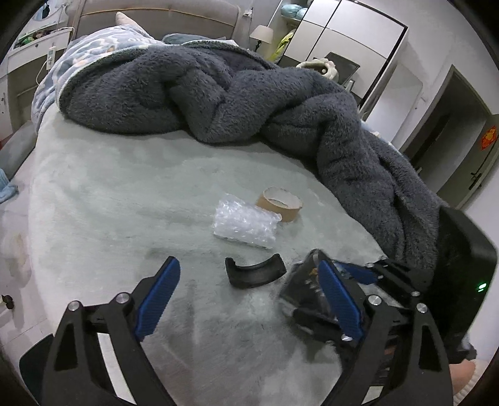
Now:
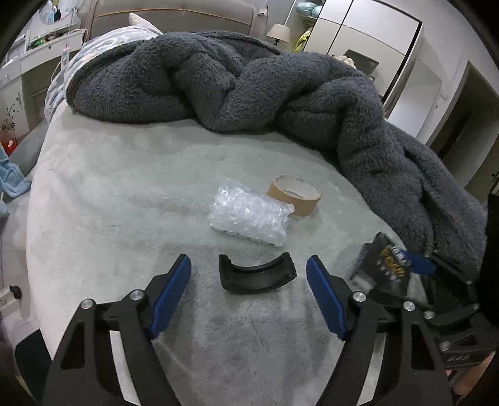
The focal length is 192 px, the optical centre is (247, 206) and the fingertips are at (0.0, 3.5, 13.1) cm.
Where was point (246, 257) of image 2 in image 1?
[244, 258]
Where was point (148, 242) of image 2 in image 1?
[161, 250]
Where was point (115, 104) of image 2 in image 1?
[112, 115]
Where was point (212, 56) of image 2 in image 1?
[205, 71]
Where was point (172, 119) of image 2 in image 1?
[165, 130]
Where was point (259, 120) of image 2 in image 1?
[246, 133]
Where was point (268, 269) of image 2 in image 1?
[263, 267]
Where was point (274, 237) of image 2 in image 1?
[266, 242]
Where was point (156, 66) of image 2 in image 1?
[154, 82]
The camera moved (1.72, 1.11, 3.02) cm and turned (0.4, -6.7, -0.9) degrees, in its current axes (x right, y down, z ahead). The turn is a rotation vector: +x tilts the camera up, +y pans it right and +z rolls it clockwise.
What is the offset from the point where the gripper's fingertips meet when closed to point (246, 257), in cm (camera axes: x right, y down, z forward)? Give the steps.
In image 1: (244, 258)
Lens distortion: small
Without the rotation = (244, 258) rotated by (-0.4, 6.7, 0.9) degrees = (266, 260)
Shift in x = 266 − 246 = 20 px
Pixels from centre = 266 − 247 = 19 px
Depth = (focal length × move right − pixels from centre × move ahead) ÷ shift = (192 × 1.72 − 19 × 3.02) ÷ 20 = (330.24 − 57.38) ÷ 20 = 272.86 ÷ 20 = 13.6 cm
Right of the camera = (x − centre x) × depth ÷ focal length = (246 − 247) × 13.6 ÷ 192 = -0.1 cm
Down from the camera = (y − centre y) × depth ÷ focal length = (257 − 206) × 13.6 ÷ 192 = 3.6 cm
Offset = (right, down, depth) − fingertips = (-0.1, 3.6, 13.6) − (0.0, 3.5, 13.1) = (-0.1, 0.1, 0.5) cm
Between the fingers? maybe
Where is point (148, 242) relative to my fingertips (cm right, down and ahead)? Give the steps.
In image 1: (161, 250)
Lens distortion: large, but it has little effect on this depth
Without the rotation = (161, 250) rotated by (-0.4, 6.7, 0.9) degrees = (186, 248)
Shift in x = 186 − 148 = 38 px
Pixels from centre = 186 − 247 = -61 px
Depth = (focal length × move right − pixels from centre × move ahead) ÷ shift = (192 × 1.72 − (-61) × 3.02) ÷ 38 = (330.24 − (-184.22)) ÷ 38 = 514.46 ÷ 38 = 13.5 cm
Right of the camera ≈ -7.8 cm
Down from the camera ≈ 2.8 cm
Offset = (right, down, depth) − fingertips = (-7.8, 2.8, 13.5) − (0.0, 3.5, 13.1) = (-7.8, -0.7, 0.4) cm
Between the fingers? no
